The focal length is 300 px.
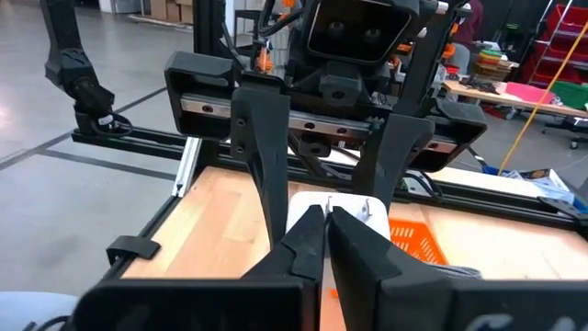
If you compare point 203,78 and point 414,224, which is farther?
point 414,224

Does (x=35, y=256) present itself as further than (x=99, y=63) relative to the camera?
No

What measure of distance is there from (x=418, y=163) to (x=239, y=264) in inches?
10.61

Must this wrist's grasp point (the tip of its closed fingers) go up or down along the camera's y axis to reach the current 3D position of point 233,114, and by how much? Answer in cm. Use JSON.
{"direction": "up", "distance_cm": 4.7}

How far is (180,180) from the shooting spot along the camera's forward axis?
0.495 metres

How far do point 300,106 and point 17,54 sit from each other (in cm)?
496.8

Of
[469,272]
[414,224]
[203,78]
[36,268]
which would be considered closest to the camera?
[203,78]

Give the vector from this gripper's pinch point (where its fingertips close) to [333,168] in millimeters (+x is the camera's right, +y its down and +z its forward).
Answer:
(66, -15, 483)

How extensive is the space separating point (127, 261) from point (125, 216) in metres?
1.406

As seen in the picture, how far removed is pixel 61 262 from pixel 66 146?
114.6 centimetres

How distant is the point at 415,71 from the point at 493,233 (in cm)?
31.3

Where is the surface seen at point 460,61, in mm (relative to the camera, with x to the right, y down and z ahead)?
(1167, -746, 2081)

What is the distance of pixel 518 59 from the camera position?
404.6 cm

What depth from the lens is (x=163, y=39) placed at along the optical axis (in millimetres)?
5207

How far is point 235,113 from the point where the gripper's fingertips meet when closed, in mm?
81

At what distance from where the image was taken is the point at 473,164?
278.4 centimetres

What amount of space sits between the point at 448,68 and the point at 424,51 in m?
1.909

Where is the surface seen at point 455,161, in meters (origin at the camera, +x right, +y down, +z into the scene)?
(1.508, -0.053, 2.790)

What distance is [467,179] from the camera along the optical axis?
656 mm

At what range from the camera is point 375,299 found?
0.060 m

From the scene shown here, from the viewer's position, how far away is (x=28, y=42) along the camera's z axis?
4027mm

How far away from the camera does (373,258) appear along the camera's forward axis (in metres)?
0.066

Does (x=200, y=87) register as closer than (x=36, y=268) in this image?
Yes

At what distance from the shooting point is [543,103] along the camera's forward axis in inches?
74.00

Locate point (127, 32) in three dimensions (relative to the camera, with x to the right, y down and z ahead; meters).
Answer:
(-3.018, -2.411, 5.296)

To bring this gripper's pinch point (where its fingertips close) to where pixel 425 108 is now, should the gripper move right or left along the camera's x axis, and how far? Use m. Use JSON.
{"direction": "right", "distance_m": 0.067}

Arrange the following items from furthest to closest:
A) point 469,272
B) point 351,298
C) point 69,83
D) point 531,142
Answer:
point 531,142 → point 69,83 → point 469,272 → point 351,298
